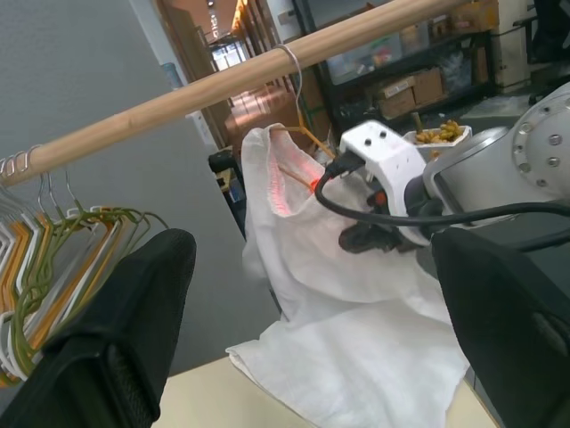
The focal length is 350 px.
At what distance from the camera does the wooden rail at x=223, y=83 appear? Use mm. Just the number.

296

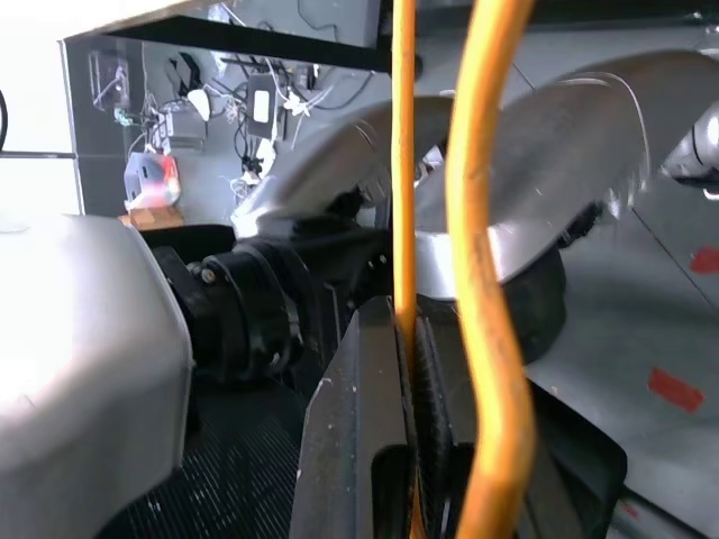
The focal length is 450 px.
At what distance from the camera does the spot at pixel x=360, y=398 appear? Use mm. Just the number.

66

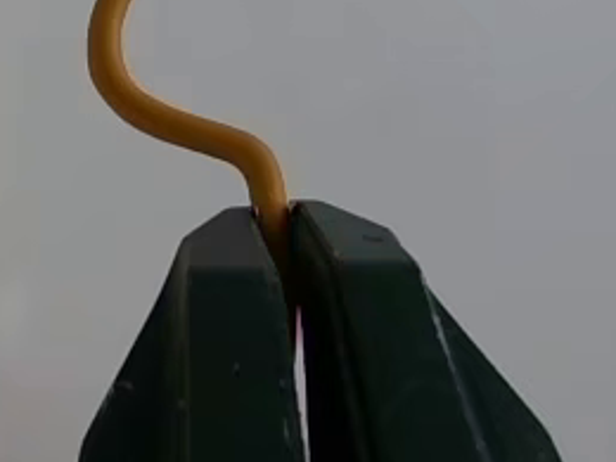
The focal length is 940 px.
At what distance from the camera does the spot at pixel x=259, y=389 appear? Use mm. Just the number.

67

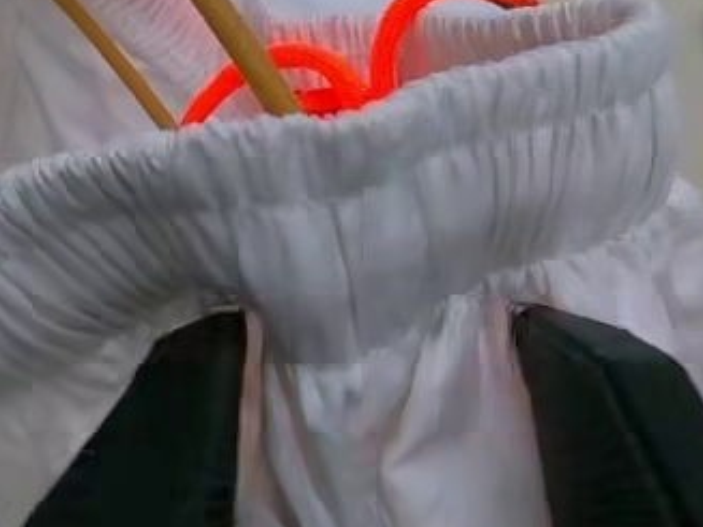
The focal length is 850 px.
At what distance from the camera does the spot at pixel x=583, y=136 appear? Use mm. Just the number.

93

